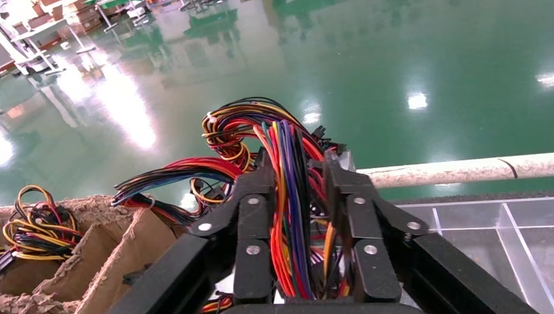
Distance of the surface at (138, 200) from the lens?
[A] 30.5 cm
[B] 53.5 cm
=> A
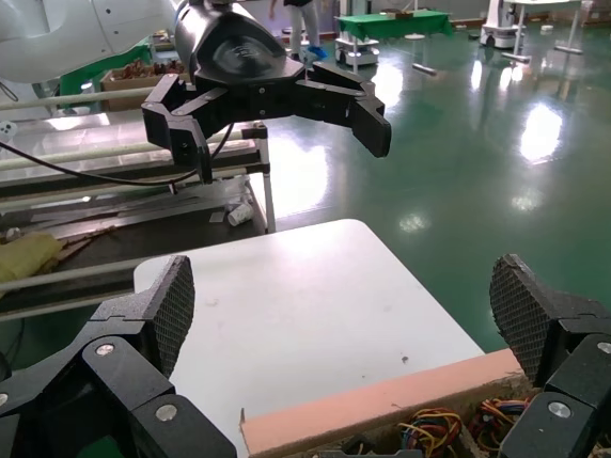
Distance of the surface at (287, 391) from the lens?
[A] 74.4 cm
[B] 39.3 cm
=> A
